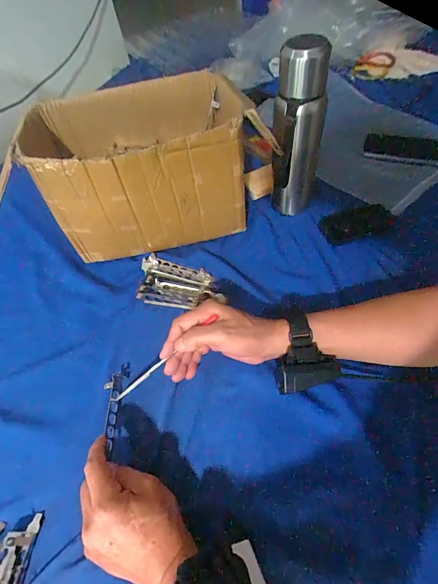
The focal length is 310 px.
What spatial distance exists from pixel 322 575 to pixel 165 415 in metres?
0.222

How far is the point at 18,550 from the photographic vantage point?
31.6 centimetres

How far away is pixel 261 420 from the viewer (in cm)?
36.9

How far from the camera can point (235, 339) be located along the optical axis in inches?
13.37

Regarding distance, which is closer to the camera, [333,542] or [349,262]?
[333,542]

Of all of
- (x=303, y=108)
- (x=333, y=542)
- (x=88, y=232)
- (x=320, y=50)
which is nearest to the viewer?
(x=333, y=542)

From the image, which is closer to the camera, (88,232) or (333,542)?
(333,542)

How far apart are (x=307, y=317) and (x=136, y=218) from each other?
28.4cm

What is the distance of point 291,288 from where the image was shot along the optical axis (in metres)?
0.471

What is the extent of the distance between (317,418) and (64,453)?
1.010ft

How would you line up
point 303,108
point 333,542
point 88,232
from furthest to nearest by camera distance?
1. point 88,232
2. point 303,108
3. point 333,542

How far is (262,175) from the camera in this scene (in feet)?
1.960

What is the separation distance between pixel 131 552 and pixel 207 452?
4.59 inches

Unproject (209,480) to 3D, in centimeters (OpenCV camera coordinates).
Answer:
(-1.1, 20.8, 33.6)

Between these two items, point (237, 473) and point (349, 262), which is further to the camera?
point (349, 262)

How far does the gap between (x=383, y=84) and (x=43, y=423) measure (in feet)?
3.265

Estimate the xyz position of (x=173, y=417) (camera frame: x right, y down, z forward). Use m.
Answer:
(-0.056, 0.155, 0.377)

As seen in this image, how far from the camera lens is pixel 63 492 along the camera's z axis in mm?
348

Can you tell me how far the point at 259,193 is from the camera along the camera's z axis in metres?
0.587

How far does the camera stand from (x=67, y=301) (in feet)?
1.610

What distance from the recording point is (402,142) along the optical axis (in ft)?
2.061

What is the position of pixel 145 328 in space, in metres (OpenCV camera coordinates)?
(-0.111, 0.055, 0.459)

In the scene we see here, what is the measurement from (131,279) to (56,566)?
14.06 inches
